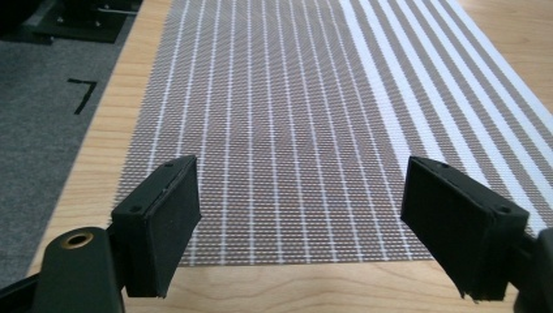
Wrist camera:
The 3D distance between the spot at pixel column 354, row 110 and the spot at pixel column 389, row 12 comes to one hundred fifty-five millimetres.
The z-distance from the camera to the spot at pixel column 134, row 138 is one hundred fifty-one millimetres.
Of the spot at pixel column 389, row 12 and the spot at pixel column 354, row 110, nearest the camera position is the spot at pixel column 354, row 110.
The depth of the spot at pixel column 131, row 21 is one thousand two hundred fifty-two millimetres.
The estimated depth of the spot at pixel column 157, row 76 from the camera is one hundred eighty millimetres.
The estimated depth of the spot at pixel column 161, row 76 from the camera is one hundred eighty millimetres.
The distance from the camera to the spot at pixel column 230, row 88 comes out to one hundred eighty-four millimetres.
